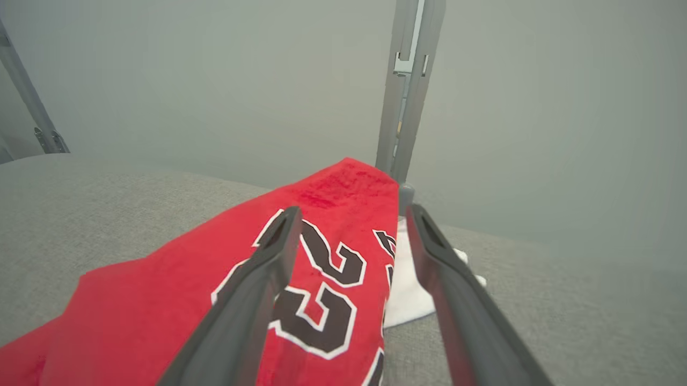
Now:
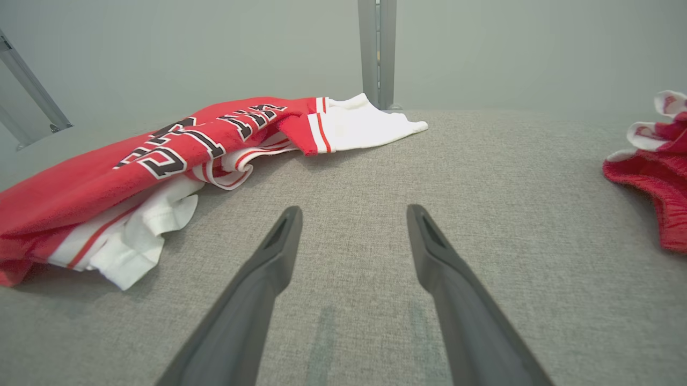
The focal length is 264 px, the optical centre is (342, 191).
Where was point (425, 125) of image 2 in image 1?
hidden
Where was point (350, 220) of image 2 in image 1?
out of view
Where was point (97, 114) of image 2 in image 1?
[86, 131]
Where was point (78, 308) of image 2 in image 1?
out of view
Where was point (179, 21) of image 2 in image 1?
[191, 61]
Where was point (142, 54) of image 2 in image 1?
[145, 84]
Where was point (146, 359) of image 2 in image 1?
out of view
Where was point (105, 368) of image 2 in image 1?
out of view
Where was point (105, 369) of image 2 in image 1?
out of view
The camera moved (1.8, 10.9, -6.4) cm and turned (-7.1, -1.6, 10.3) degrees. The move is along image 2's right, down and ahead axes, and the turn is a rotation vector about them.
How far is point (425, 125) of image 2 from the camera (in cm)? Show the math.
In image 1: hidden, so can't triangulate
Estimated depth ≈ 29.1 cm
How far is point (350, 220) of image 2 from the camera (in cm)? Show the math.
In image 1: out of view, so can't triangulate
Estimated depth ≈ 19.4 cm
